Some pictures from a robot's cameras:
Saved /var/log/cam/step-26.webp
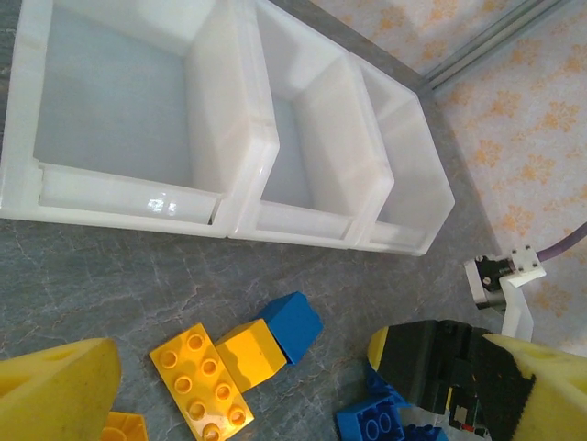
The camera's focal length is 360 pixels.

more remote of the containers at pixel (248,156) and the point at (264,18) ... the point at (264,18)
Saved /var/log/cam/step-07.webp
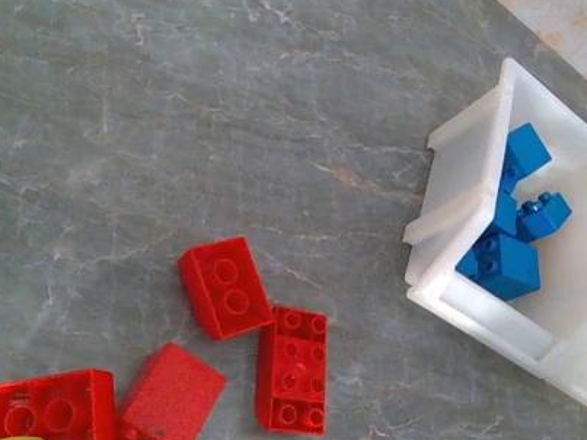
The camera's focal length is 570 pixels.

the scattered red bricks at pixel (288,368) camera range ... 28.8 cm
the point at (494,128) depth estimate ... 35.6 cm
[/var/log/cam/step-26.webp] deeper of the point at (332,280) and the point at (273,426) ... the point at (332,280)
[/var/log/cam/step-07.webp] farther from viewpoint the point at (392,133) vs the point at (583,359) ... the point at (392,133)
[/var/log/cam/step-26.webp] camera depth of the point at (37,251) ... 18.8 cm
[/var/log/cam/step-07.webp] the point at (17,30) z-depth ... 30.8 cm
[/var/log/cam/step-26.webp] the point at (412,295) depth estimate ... 39.8 cm
